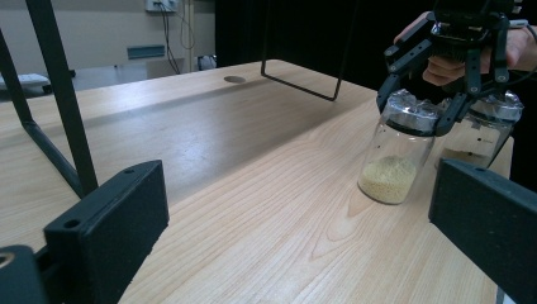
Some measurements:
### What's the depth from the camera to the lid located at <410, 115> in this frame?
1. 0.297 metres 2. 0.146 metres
1.

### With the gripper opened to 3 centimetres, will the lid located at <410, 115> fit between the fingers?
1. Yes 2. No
2.

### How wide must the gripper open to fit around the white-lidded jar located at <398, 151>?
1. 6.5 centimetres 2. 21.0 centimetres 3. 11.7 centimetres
1.

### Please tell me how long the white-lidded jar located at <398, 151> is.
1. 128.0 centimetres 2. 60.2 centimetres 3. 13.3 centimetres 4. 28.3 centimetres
3.

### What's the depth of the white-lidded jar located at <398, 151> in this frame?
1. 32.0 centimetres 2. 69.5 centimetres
1.

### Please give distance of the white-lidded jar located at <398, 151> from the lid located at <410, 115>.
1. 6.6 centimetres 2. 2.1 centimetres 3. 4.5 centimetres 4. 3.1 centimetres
3.

